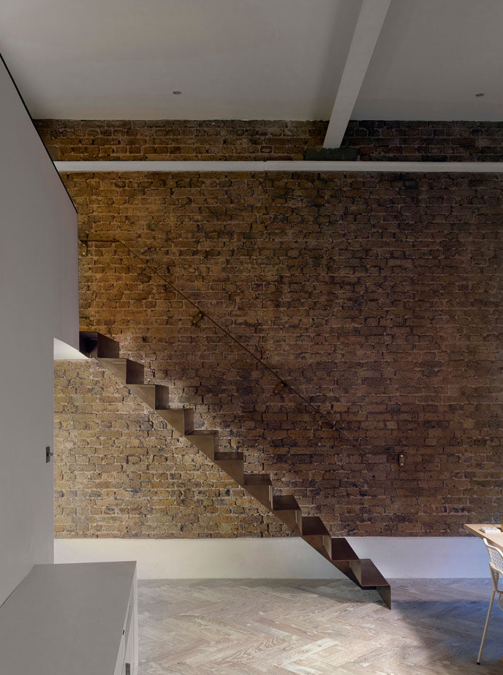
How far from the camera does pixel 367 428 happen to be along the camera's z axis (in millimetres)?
6400

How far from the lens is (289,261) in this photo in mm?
6469

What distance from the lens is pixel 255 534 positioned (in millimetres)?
6329

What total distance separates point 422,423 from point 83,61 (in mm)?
4530

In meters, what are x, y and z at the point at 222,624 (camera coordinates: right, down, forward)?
(-0.23, 2.26, 5.03)

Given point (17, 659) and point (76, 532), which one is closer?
point (17, 659)

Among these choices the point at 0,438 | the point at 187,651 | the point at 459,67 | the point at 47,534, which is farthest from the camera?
the point at 459,67

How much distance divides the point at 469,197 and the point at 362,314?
1.62 metres

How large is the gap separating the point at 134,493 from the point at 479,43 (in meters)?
5.02

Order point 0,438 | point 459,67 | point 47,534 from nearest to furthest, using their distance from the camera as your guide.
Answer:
1. point 0,438
2. point 47,534
3. point 459,67

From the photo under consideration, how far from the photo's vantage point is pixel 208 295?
643 centimetres

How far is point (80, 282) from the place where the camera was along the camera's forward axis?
645cm

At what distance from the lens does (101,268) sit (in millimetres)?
6426

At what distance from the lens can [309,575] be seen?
6.25 meters

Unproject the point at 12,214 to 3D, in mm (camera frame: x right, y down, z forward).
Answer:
(-1108, -568, 2988)

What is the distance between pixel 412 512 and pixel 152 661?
3.08m

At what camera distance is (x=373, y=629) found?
4953 mm

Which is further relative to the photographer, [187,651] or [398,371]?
[398,371]

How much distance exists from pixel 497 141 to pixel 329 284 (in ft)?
7.45

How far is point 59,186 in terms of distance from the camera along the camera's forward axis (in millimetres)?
4409

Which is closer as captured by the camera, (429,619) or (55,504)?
(429,619)

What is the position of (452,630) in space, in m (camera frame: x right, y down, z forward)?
(1.55, 2.26, 4.93)

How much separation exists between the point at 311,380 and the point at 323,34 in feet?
10.2
